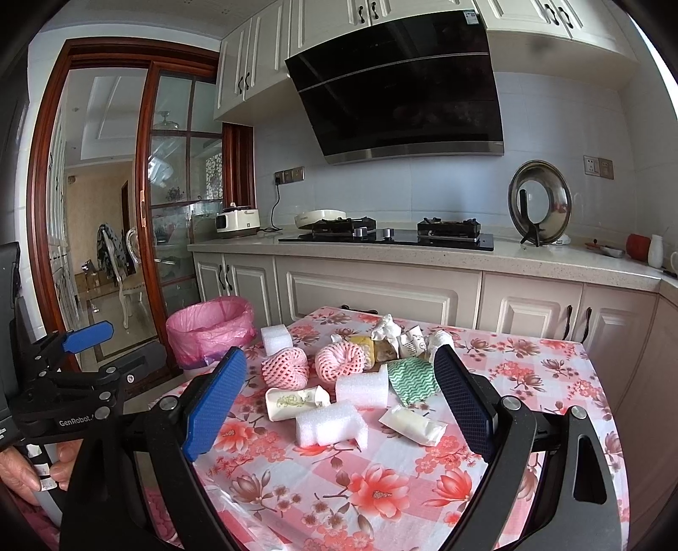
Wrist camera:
For this image, is pixel (x=365, y=480) less than 20 in away from the camera?
Yes.
Given 98 in, is pixel (x=198, y=218) nearer the camera than that?
Yes.
Estimate the camera's range to pixel (x=266, y=89).
42.6 in.
What's the camera's distance to pixel (x=350, y=180)?
53.9 in.
